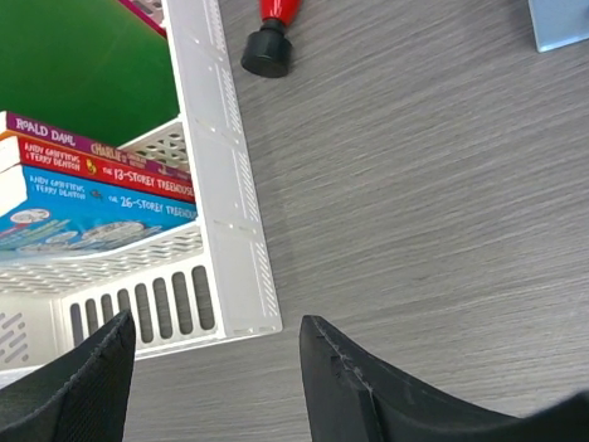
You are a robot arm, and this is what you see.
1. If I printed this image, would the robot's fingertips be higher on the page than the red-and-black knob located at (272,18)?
No.
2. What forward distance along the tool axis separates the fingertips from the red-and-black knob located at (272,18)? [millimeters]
About 323mm.
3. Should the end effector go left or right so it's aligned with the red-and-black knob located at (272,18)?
Right.
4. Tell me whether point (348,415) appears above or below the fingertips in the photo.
Below.
